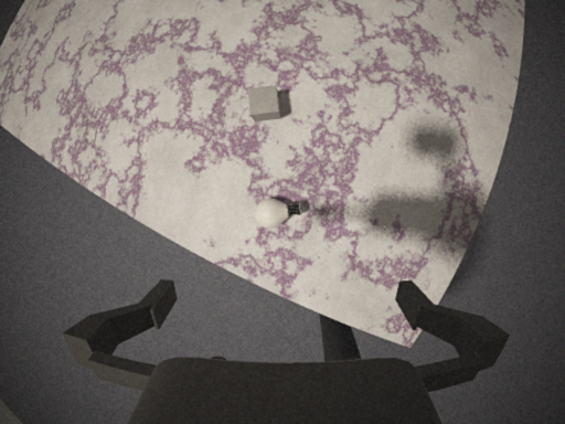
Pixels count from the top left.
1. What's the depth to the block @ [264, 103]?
25.9 cm
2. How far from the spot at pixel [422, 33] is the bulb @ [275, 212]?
29.4 cm
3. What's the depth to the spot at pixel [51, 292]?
132.5 cm
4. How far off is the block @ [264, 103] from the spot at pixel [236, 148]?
6.2 cm
